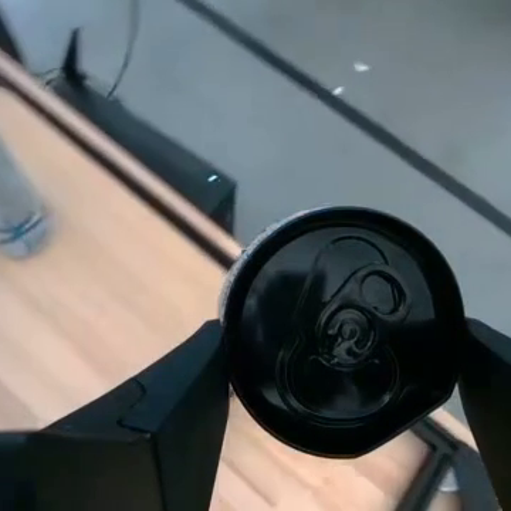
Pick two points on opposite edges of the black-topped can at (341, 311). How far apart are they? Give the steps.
Real span ≈ 5.6 cm
Opposite edges: (325, 209), (364, 452)
Span in pixels = √((364 − 325)² + (452 − 209)²) = 246 px
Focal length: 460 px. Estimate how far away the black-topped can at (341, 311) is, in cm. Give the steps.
Distance = focal length × real span ÷ span in pixels = 460 × 5.6 ÷ 246 = 10.5 cm
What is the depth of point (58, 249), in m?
0.440
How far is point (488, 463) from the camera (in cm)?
8.8
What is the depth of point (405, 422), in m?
0.105
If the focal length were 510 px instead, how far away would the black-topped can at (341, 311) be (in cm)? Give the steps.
Distance = focal length × real span ÷ span in pixels = 510 × 5.6 ÷ 246 = 11.6 cm
